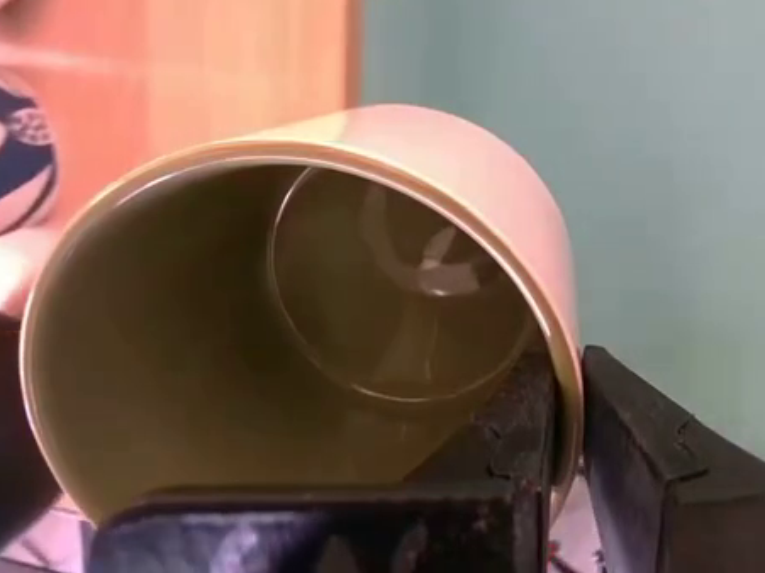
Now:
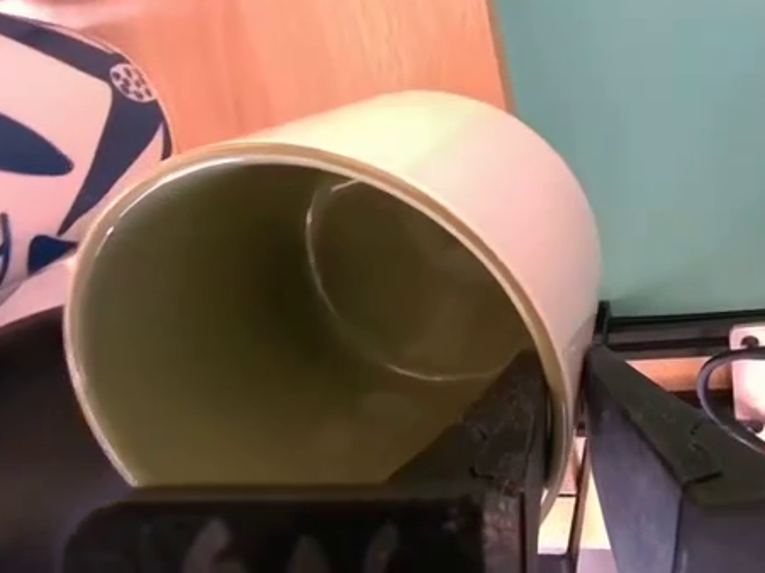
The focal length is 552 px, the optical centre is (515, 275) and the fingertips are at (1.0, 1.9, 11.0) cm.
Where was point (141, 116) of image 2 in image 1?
[29, 157]
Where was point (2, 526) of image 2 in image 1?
out of view
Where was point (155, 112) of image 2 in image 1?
[46, 155]
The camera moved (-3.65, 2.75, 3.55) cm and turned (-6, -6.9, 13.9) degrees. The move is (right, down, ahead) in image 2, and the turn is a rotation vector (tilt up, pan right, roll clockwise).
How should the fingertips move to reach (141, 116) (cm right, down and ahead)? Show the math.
Same point in image 1: (29, 157)
Lens distortion: small
Without the rotation = (29, 157) rotated by (6, 6.9, -13.9) degrees = (110, 214)
Parallax in y = 214 - 116 = 98 px
Pixels from centre = 214 - 275 = -61 px
Depth = (focal length × move down - pixels from centre × move ahead) / parallax = (552 × 2.75 - (-61) × 3.55) / 98 = (1518 - (-216.55)) / 98 = 1734.55 / 98 = 17.7 cm
Right of the camera ≈ -12.1 cm
Down from the camera ≈ -5.2 cm
From the fingertips = (right, down, depth) - fingertips = (-12.1, -5.2, 17.7) - (1.0, 1.9, 11.0) = (-13.1, -7.1, 6.7) cm
If I closed now, would that point be between the fingertips? no
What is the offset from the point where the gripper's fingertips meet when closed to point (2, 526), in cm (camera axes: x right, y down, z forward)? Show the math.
Same point in image 1: out of view, so can't triangulate
Estimated depth ≈ 13.0 cm
Right of the camera = (x - centre x) × depth / focal length = (2 - 515) × 13.0 / 552 = -12.1 cm
Down from the camera = (y - centre y) × depth / focal length = (526 - 275) × 13.0 / 552 = 5.9 cm
From the fingertips = (right, down, depth) - fingertips = (-12.1, 5.9, 13.0) - (1.0, 1.9, 11.0) = (-13.1, 4.0, 2.0) cm
If I closed now, would that point be between the fingertips? no
